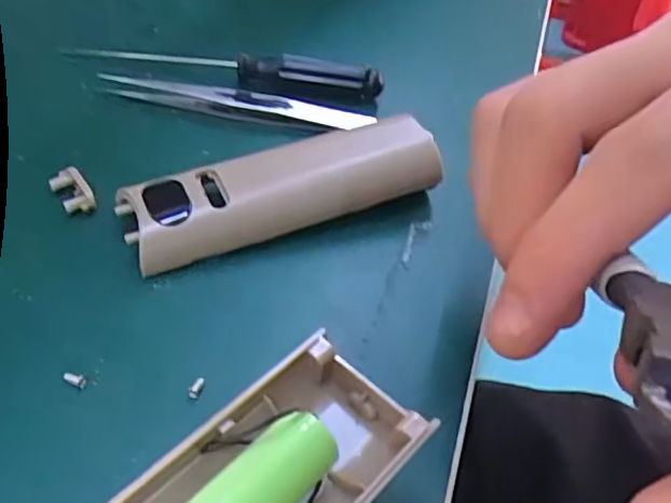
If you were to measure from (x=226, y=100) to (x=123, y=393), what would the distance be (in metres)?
0.13

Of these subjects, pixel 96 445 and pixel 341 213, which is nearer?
pixel 96 445

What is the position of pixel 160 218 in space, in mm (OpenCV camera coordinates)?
(-53, -10, 191)

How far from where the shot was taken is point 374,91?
10.43 inches

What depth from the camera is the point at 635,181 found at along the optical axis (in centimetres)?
11.3

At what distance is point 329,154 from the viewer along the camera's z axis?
20.8cm

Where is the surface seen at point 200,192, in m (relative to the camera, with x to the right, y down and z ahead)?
(-0.043, -0.019, 0.200)

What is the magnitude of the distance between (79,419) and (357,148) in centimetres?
11.7

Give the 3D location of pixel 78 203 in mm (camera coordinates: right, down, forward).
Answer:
(-83, -15, 202)

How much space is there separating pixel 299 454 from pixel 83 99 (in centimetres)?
18.8

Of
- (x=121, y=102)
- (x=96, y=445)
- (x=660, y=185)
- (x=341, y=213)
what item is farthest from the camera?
(x=121, y=102)

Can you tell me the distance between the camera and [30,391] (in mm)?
161

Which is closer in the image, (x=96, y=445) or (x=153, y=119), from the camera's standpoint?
(x=96, y=445)

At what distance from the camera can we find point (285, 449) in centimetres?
12.2

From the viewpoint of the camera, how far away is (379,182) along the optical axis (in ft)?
0.69

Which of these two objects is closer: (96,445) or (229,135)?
(96,445)

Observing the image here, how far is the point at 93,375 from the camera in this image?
16.7 centimetres

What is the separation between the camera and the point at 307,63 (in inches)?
10.20

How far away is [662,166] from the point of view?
11.2cm

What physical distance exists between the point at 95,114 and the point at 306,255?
11.2 centimetres

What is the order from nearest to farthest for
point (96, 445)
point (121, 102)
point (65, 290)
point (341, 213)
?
point (96, 445), point (65, 290), point (341, 213), point (121, 102)
